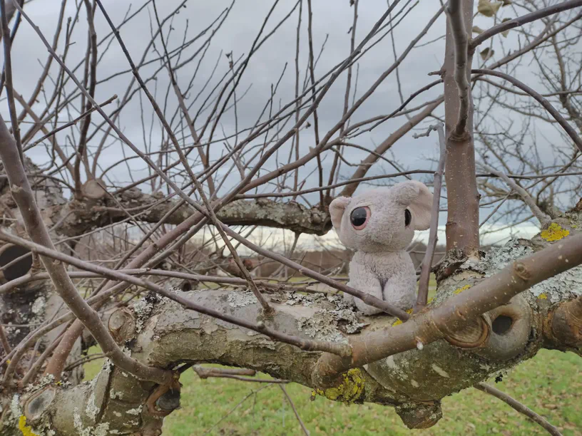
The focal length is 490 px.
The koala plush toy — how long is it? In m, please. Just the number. 0.17
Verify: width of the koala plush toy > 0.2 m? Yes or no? No.
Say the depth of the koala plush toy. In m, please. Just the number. 0.63
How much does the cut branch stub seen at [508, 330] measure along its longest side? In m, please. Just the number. 0.07
